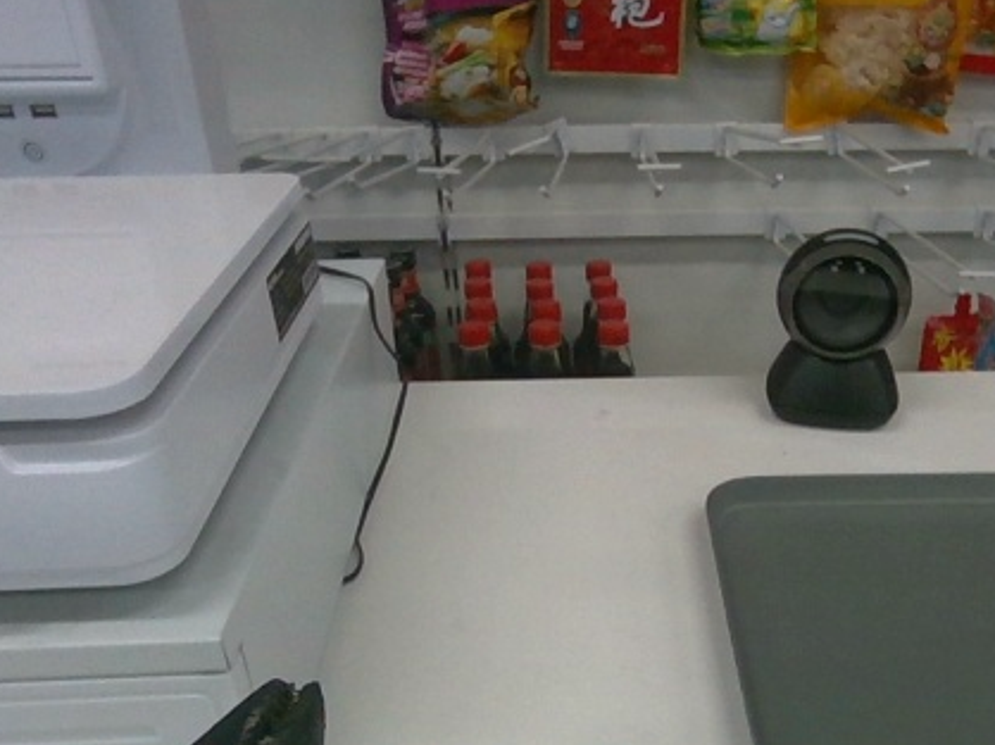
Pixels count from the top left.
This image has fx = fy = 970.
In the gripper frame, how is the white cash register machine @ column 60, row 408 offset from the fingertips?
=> 7.0 inches left, 2.3 inches down, 7.5 inches forward
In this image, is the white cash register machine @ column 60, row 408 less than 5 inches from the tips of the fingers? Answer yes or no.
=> no
